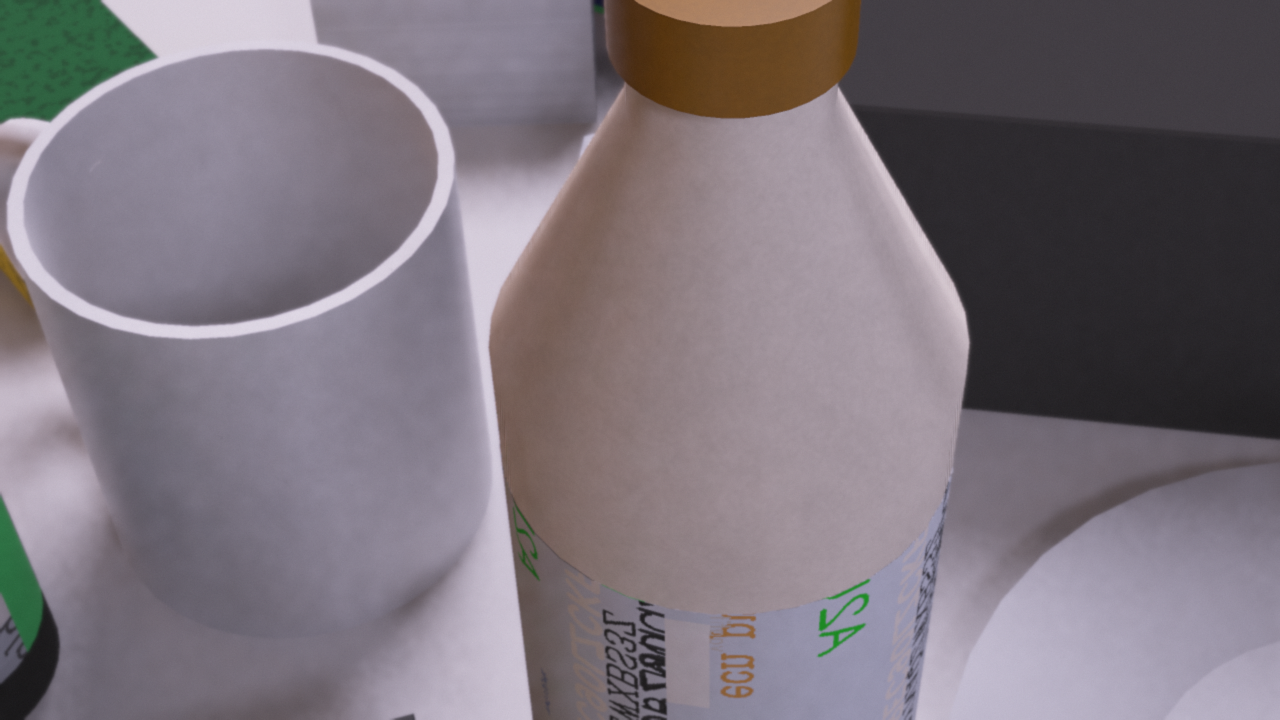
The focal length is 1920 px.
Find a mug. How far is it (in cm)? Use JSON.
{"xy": [289, 412], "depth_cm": 35.8}
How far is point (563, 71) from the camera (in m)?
0.508
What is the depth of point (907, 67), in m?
0.395
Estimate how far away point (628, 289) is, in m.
0.237
